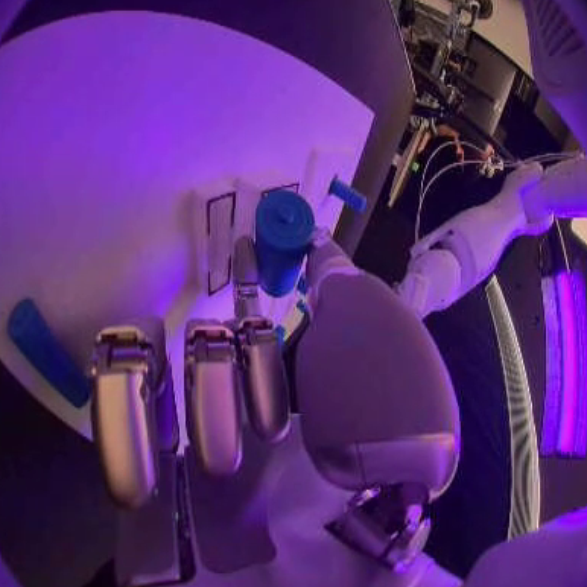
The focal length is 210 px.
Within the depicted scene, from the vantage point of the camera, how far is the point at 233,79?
7.3 centimetres

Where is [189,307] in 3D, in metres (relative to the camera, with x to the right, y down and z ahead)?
(-0.069, 0.007, 0.125)

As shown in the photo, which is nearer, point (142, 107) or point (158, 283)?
point (142, 107)

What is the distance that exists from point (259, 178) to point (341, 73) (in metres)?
0.108

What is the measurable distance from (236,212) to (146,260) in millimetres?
52

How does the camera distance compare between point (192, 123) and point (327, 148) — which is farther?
point (327, 148)

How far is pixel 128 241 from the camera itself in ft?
0.233

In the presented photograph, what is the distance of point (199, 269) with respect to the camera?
119mm

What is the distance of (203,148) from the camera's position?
82mm

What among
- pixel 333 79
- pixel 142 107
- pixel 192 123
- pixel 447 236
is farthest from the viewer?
pixel 447 236

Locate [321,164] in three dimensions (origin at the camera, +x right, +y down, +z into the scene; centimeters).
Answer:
(2.7, -9.6, 17.6)

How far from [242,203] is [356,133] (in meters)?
0.192

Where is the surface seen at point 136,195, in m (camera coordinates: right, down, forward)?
(-0.064, -0.033, 0.066)

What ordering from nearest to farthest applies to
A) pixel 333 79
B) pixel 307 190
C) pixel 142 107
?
pixel 142 107 < pixel 333 79 < pixel 307 190

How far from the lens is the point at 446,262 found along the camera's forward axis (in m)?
0.291

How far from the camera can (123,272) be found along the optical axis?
75 millimetres

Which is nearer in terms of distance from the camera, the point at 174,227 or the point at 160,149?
the point at 160,149

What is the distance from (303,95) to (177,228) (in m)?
0.107

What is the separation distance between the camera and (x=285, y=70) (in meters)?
0.091

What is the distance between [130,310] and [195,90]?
9.0 cm

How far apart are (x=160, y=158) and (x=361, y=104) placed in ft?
0.718

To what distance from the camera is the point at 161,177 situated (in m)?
0.072

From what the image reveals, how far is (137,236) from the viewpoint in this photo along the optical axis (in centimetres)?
7.4
